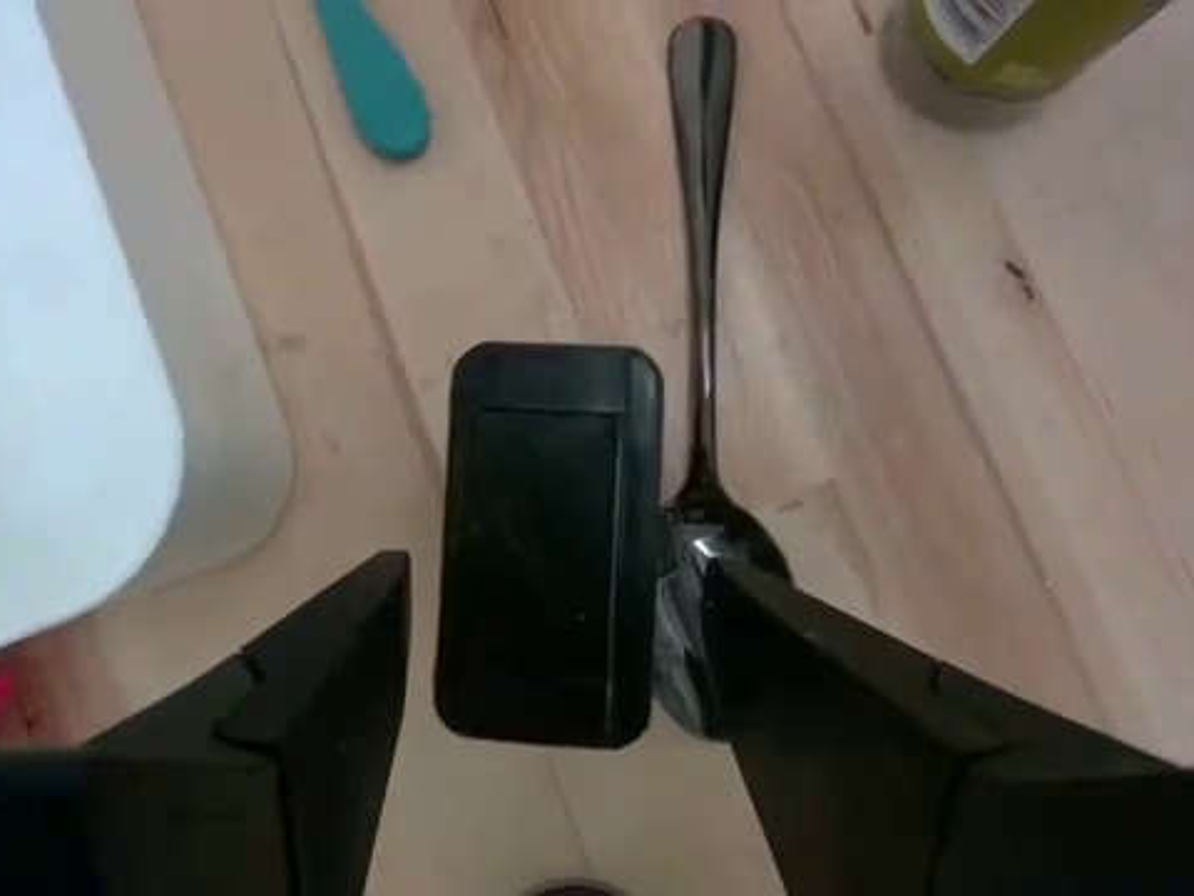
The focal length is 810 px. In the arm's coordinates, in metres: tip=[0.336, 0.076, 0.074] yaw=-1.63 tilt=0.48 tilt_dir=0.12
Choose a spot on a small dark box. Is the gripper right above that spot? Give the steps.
Small dark box: pixel (546, 538)
Where the gripper would land: (563, 584)
Gap right in the picture ~ -0.002 m
Gap up in the picture ~ 0.006 m
Picture right, in the arm's axes = (cos(yaw), sin(yaw)) = (cos(-1.63), sin(-1.63)) = (-0.059, -0.998)
Picture up, in the arm's axes = (-sin(yaw), cos(yaw)) = (0.998, -0.059)
Move = gap right * picture right + gap up * picture up = -0.002 * (-0.059, -0.998) + 0.006 * (0.998, -0.059) = (0.006, 0.002) m
New position = tip + move = (0.336, 0.076) + (0.006, 0.002) = (0.342, 0.078) m
Length of the move = sqrt(0.006**2 + 0.002**2) = 0.006 m
Lined up (within 0.02 m)? 0.006 < 0.02, so yes
